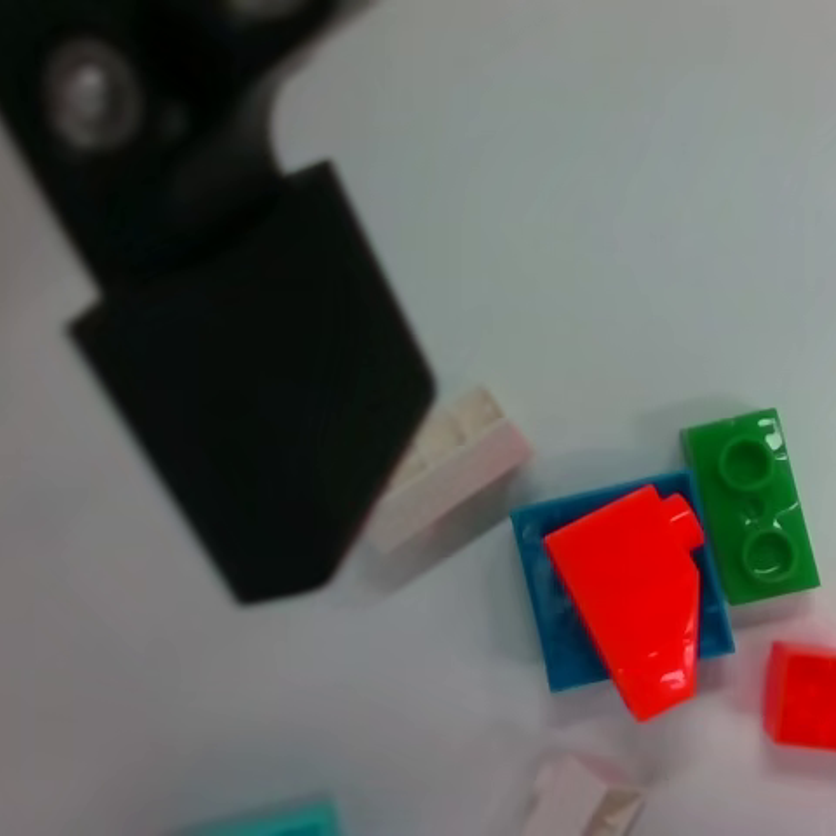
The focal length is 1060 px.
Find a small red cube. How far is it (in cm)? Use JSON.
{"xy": [821, 699], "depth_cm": 17.7}
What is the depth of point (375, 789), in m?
0.192
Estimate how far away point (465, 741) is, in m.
0.191
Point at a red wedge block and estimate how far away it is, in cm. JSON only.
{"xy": [636, 598], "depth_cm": 16.4}
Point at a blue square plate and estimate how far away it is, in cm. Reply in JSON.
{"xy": [542, 594], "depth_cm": 18.1}
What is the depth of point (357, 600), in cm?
19.3
